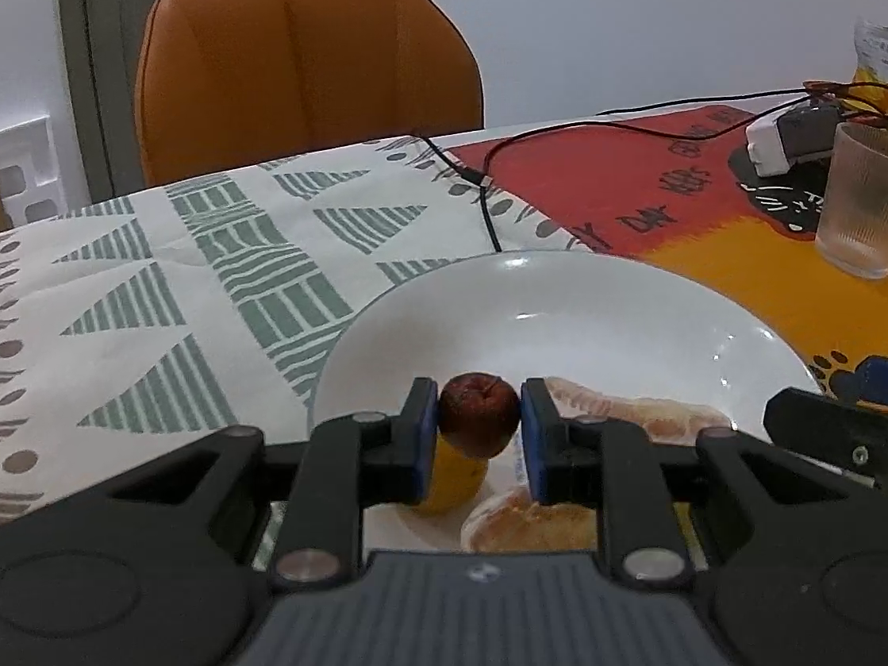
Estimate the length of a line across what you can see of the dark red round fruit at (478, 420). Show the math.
True span ≈ 2.1 cm
Endpoints: (478, 372), (478, 458)
Apparent span = 458 - 372 = 86 px
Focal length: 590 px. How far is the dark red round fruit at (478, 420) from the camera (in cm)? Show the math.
Depth = focal length · true span / apparent span = 590 · 2.1 / 86 = 14.4 cm
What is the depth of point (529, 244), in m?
0.368
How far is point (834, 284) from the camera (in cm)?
37.5
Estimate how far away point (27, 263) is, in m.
0.321
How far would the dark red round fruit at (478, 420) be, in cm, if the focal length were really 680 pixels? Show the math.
Depth = focal length · true span / apparent span = 680 · 2.1 / 86 = 16.6 cm
